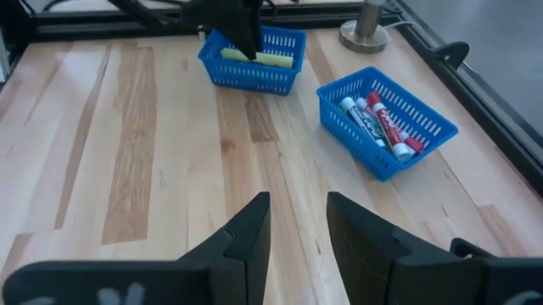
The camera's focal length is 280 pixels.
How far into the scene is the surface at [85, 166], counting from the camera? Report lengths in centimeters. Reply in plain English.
The depth is 34.3 centimeters.

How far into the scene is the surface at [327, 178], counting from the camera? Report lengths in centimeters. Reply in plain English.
The depth is 35.4 centimeters.

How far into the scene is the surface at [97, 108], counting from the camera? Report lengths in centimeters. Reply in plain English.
The depth is 40.4 centimeters.

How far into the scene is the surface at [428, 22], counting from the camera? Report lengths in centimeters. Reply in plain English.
The depth is 236.5 centimeters.

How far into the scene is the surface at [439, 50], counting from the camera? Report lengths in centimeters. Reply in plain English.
The depth is 49.9 centimeters.

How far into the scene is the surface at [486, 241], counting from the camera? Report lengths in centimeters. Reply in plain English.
The depth is 31.3 centimeters.

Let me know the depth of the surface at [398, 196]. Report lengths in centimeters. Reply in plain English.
34.2 centimeters from the camera.

